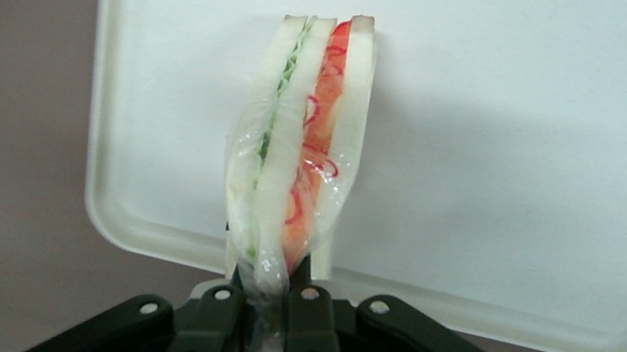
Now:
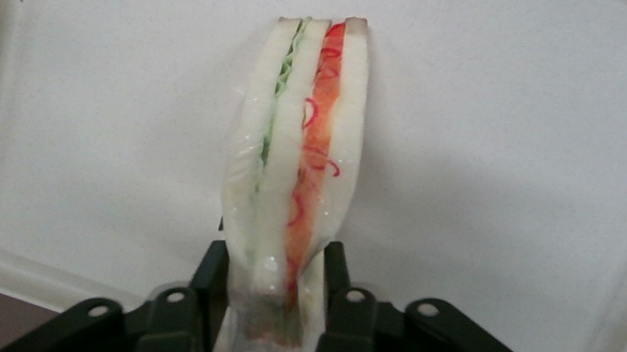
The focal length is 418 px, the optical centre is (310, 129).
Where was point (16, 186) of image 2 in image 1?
[139, 161]
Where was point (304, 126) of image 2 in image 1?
moved
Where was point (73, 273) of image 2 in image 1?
[197, 233]
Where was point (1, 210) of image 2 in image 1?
[128, 184]
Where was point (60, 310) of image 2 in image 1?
[190, 265]
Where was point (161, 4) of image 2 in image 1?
out of view
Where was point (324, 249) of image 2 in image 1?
on the gripper
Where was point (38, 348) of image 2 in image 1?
on the gripper
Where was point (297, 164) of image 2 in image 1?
moved
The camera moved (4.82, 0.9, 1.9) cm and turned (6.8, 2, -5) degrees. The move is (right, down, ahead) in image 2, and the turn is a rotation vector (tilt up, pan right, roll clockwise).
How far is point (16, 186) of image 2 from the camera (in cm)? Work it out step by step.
Match in image 1: (139, 161)
Lens distortion: small
Corrected for the turn = (139, 161) rotated by (-6.8, -2, 5) degrees = (115, 196)
Shift in x = 115 - 16 = 99 px
Pixels from centre = 115 - 310 = -195 px
Depth = (focal length * move right - pixels from centre * move ahead) / shift = (418 * 4.82 - (-195) * 1.9) / 99 = (2014.76 - (-370.5)) / 99 = 2385.26 / 99 = 24.1 cm
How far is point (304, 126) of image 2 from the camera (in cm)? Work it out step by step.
Match in image 1: it moved, so can't triangulate
Estimated depth: about 15.9 cm
